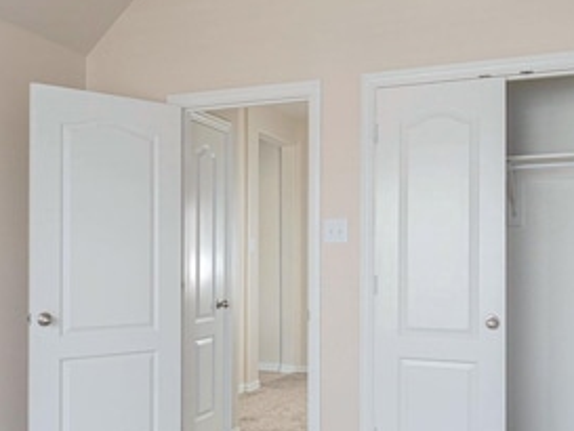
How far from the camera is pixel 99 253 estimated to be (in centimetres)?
317

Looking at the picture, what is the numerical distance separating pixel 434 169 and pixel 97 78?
192 centimetres

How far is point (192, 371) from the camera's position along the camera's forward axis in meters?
3.69

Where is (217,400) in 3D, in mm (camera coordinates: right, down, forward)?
(-436, 1162, 4074)

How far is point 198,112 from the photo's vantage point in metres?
3.72

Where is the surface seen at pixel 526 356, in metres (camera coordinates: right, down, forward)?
(1.29, 0.76, 3.54)

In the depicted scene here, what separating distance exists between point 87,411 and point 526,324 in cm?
231

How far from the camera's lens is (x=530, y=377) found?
3526mm

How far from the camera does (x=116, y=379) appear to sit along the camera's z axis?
3178 millimetres

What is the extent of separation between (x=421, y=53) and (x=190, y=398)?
7.06 feet

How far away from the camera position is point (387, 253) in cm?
309

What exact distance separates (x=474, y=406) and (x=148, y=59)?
2.41 m

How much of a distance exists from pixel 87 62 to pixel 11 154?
0.78m

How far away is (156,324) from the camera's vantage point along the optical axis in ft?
10.9

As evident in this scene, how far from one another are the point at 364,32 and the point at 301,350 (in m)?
4.45

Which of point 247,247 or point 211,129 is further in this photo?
point 247,247

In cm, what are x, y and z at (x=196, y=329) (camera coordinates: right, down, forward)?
(-53, 66, 382)

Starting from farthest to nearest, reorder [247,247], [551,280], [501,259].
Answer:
[247,247] > [551,280] > [501,259]

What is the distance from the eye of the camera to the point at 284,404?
5304mm

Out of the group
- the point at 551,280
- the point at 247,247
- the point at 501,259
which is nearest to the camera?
the point at 501,259

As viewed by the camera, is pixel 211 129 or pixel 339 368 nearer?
pixel 339 368

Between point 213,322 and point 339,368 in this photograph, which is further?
point 213,322

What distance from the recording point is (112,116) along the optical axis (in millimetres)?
3270
